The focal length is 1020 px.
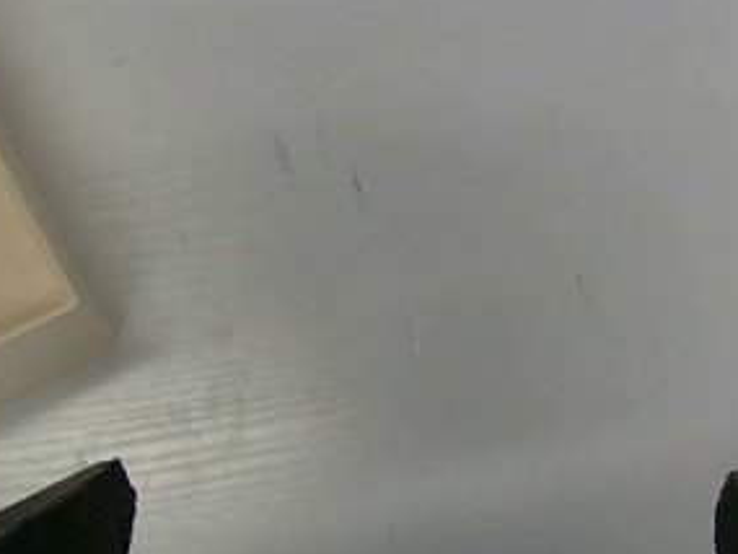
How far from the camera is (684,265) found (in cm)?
36.6

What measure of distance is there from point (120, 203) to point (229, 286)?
46 millimetres

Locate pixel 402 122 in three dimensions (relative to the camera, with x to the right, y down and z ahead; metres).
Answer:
(0.013, -0.055, 0.369)

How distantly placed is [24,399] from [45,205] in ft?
0.215

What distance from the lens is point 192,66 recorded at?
1.206ft

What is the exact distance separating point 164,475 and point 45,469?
0.038 m

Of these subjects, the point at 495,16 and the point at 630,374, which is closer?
the point at 630,374

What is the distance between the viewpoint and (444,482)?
1.121 ft

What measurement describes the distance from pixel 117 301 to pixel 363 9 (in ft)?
0.448

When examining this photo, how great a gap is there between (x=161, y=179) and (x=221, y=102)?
35 mm

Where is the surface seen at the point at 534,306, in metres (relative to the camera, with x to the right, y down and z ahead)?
(0.059, 0.011, 0.358)

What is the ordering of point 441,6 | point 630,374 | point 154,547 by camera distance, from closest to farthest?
point 154,547 → point 630,374 → point 441,6

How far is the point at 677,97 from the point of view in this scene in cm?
38.0

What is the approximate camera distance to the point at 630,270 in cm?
36.3

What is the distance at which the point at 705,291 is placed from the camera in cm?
36.4

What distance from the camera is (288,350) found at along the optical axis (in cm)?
34.8

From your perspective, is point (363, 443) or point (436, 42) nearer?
point (363, 443)

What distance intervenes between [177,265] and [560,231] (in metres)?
0.135

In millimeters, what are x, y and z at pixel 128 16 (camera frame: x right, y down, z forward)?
(-83, -90, 370)

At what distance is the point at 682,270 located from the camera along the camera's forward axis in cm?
36.5

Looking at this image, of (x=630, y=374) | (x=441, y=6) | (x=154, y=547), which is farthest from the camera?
(x=441, y=6)

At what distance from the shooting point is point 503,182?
367mm
